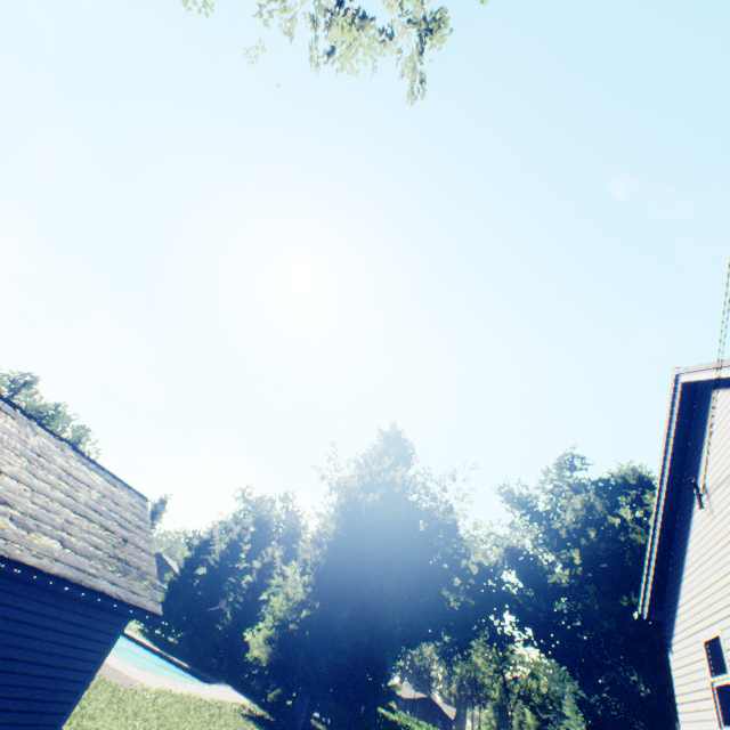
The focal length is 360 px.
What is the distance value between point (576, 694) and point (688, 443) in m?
56.5

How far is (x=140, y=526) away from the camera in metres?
10.1

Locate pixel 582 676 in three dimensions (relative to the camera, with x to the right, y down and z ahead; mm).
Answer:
(22454, 32238, 37719)

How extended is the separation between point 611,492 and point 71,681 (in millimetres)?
47840

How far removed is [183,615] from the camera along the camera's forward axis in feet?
135

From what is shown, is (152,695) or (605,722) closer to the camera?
(152,695)

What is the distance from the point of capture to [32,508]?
701 cm

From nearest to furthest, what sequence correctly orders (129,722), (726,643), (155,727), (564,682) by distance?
1. (726,643)
2. (129,722)
3. (155,727)
4. (564,682)

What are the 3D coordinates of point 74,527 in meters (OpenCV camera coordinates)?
(-6.17, 3.45, 7.75)

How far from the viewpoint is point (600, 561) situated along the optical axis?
116ft

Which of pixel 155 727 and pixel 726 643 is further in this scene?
pixel 155 727

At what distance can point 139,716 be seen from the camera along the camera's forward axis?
1442cm

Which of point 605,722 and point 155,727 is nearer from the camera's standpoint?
point 155,727

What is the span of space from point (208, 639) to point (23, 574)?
43.9m

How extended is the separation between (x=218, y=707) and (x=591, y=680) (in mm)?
36190

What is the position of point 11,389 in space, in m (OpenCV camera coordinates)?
(-77.25, 5.37, 79.88)

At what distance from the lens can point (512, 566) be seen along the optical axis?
140 feet

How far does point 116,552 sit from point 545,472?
161ft

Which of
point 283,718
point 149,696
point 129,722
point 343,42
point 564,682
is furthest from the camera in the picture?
point 564,682

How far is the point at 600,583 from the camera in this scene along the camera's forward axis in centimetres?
3822

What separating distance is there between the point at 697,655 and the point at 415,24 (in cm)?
1680

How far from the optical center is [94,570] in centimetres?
757

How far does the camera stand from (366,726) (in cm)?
3278
